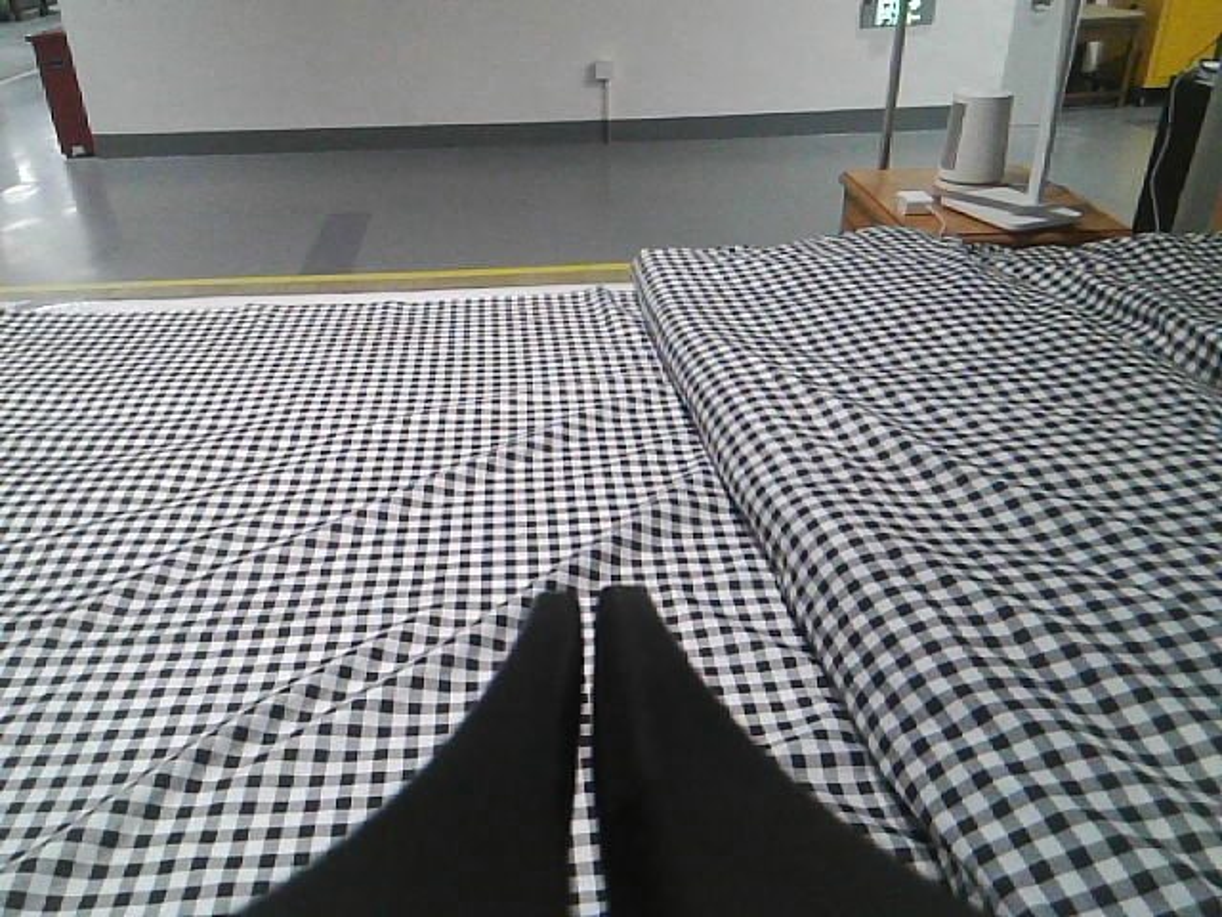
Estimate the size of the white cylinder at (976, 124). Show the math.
Real span: about 17.3 cm
Opposite edges: (970, 182), (980, 93)
Span in pixels = sqrt((980 - 970)^2 + (182 - 93)^2) = 90 px
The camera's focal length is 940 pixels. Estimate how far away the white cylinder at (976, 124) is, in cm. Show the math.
Distance from the camera = focal length * real span / span in pixels = 940 * 17.3 / 90 = 180.7 cm
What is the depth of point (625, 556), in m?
0.870
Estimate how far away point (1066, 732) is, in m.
0.564
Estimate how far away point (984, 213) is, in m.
1.785
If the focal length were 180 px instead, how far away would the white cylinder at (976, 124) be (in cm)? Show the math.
Distance from the camera = focal length * real span / span in pixels = 180 * 17.3 / 90 = 34.6 cm
